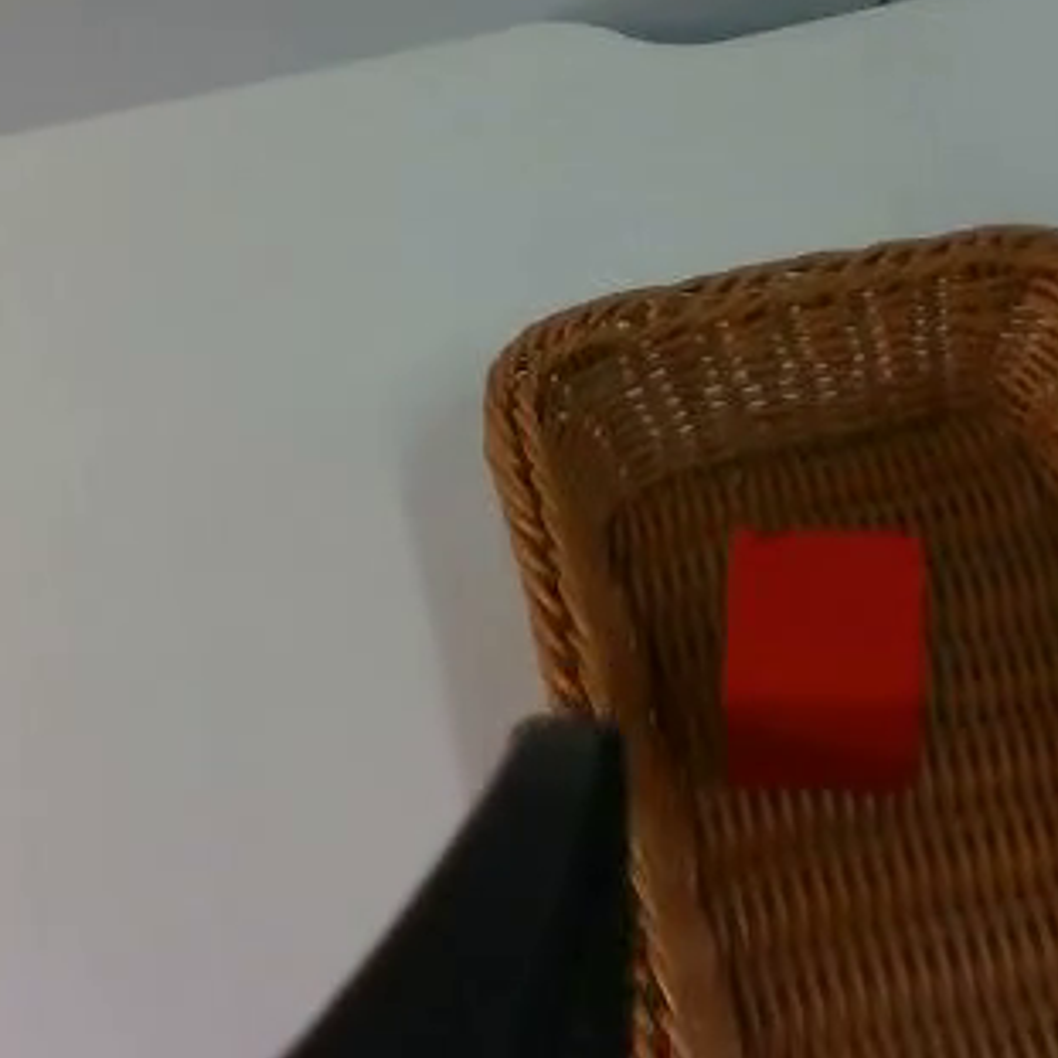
the cube at pixel <818, 658> grasp width (inches): 2
